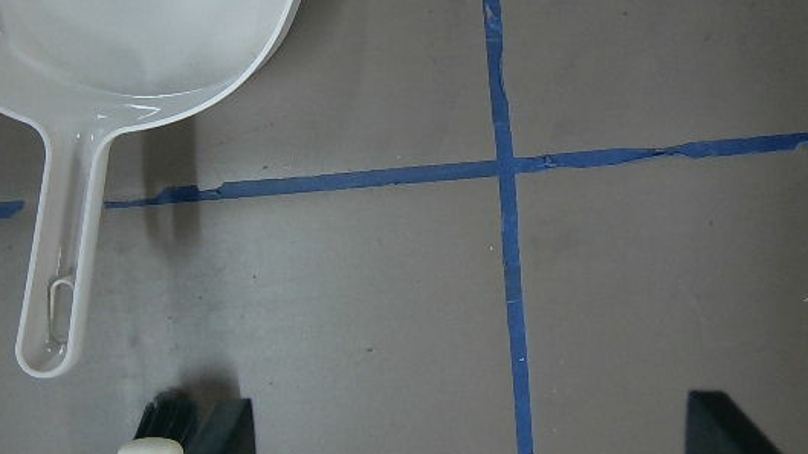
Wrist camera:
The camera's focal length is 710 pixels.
Operator: Determine the length of the handle at (71, 194).
Robot: 12.7 centimetres.
Operator: the handle at (71, 194), width
Robot: 3.0 centimetres.
